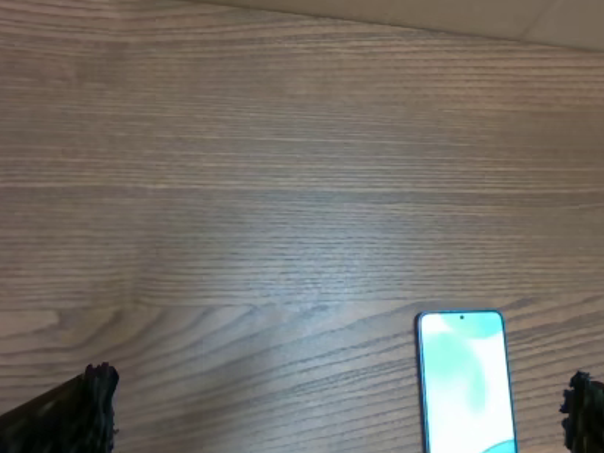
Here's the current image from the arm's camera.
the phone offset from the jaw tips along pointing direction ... 191 millimeters.
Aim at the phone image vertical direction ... Down.
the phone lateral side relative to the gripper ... Right.
